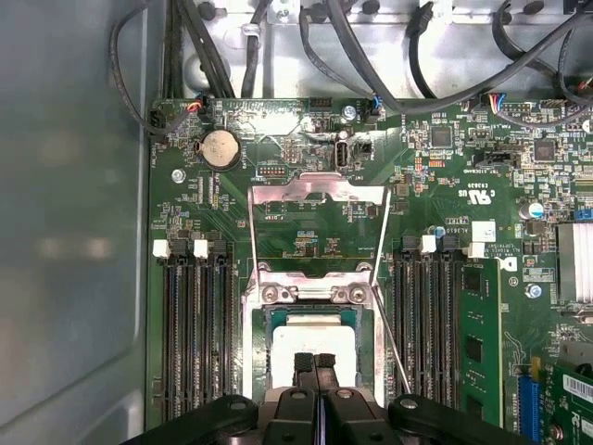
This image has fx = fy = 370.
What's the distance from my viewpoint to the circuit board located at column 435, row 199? 203 millimeters
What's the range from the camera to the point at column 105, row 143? 161 millimeters
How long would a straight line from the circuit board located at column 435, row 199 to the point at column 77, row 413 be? 194 millimeters
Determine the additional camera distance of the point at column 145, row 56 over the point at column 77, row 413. 60 millimeters
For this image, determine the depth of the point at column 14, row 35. 105 millimeters
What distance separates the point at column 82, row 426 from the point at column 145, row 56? 181 millimeters
